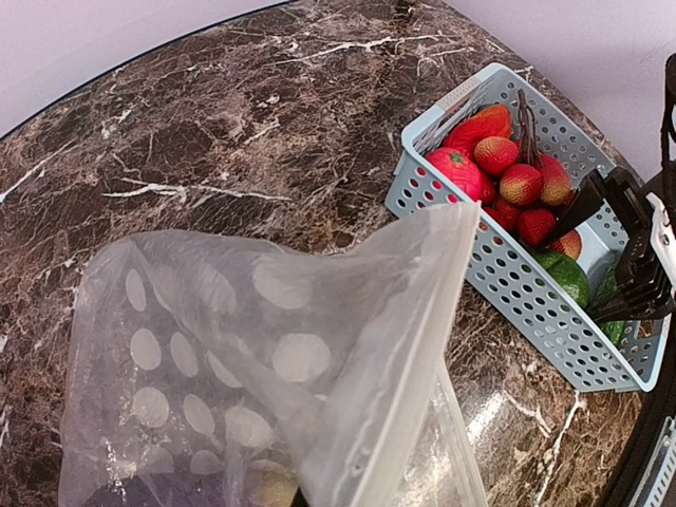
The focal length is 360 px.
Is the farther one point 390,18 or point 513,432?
point 390,18

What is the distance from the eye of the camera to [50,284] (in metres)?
0.24

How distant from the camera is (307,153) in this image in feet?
1.08

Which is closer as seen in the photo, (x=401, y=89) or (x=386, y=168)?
(x=386, y=168)

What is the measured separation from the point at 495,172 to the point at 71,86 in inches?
19.12

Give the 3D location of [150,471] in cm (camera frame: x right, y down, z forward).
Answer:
(-11.8, 14.4, 19.1)

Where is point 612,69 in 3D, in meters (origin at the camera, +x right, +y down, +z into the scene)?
(0.494, -0.324, 0.437)

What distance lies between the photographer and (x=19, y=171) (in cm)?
27.0

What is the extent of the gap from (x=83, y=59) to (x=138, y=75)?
3.38 inches

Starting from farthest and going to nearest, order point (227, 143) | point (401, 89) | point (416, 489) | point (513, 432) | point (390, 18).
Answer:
point (390, 18) > point (401, 89) > point (227, 143) > point (513, 432) > point (416, 489)

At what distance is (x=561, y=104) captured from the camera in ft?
1.54

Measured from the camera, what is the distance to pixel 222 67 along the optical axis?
36.3cm

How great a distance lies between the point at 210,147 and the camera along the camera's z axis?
31.5cm

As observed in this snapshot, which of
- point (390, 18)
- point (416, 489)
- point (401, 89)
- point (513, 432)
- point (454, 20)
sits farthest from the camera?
point (454, 20)

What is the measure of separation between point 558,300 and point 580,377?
0.337ft

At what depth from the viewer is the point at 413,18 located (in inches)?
19.05

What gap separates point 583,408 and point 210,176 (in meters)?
0.41

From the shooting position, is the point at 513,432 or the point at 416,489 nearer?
the point at 416,489

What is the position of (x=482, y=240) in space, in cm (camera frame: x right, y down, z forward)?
(11.1, -1.1, 24.7)

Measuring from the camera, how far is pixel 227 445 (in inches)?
7.85

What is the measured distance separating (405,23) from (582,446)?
594 mm

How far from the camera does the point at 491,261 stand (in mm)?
257

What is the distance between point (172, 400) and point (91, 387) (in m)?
0.07
